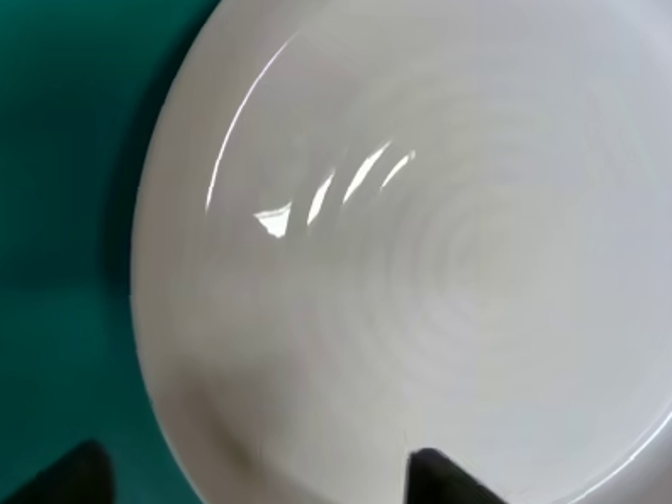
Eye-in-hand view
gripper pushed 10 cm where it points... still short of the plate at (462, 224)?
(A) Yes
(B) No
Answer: B
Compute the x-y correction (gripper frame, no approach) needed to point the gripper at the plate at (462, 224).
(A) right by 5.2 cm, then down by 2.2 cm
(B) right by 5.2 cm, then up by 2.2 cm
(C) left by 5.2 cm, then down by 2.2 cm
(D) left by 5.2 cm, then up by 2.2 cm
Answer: B
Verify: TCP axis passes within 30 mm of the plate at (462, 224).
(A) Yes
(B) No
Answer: B
